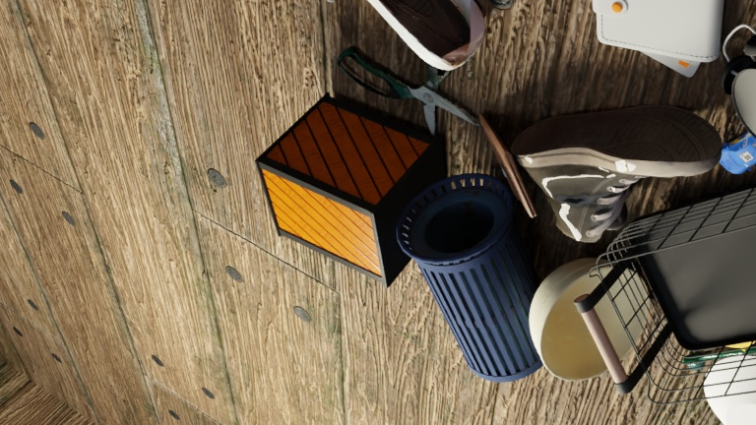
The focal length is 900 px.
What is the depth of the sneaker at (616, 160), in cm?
91.8
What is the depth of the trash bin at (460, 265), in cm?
110.0
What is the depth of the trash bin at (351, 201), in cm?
112.1
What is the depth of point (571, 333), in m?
1.024
